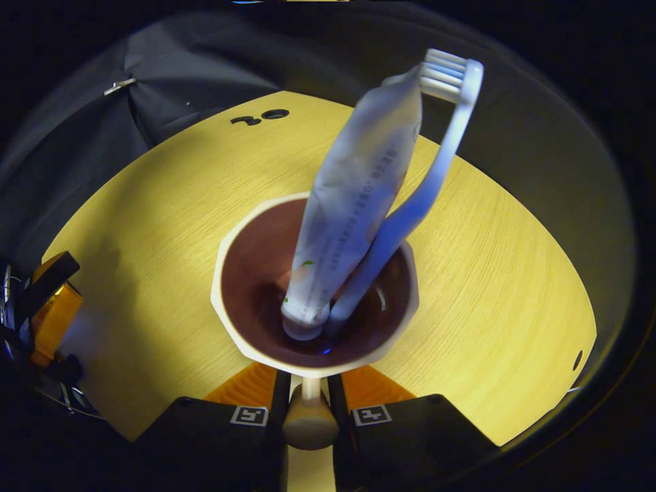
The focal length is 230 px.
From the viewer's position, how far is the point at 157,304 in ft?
0.558

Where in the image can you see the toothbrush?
[429,185]

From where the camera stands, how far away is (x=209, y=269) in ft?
0.634

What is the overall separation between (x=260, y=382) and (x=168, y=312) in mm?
150

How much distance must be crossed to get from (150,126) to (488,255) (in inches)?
38.56

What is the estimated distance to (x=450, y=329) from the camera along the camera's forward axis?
0.170 meters

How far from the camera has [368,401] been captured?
0.071 meters

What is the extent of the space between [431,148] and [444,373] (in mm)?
352

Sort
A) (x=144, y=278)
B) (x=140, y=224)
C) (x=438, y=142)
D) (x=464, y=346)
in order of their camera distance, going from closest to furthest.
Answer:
1. (x=464, y=346)
2. (x=144, y=278)
3. (x=140, y=224)
4. (x=438, y=142)

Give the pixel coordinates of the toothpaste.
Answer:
[356,205]

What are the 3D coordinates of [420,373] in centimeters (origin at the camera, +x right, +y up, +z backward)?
(8.5, -12.4, -15.0)

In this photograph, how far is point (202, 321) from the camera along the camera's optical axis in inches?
6.56

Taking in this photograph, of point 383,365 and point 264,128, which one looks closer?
point 383,365

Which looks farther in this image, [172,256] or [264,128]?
[264,128]

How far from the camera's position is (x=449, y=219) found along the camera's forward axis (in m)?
0.231

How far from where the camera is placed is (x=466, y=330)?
0.168 m

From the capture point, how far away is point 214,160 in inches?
11.00

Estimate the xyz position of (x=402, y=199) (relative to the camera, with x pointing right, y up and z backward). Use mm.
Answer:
(89, 62, -245)

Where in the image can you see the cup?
(258, 265)

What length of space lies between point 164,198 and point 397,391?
0.346 m
